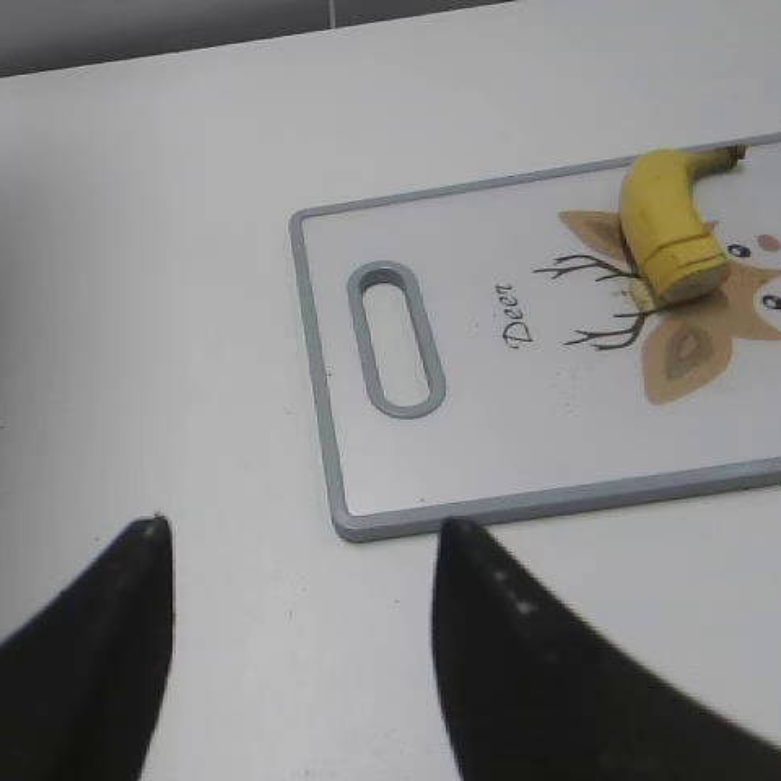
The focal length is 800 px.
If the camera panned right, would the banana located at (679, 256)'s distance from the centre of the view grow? no
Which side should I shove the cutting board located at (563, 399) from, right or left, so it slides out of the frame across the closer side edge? left
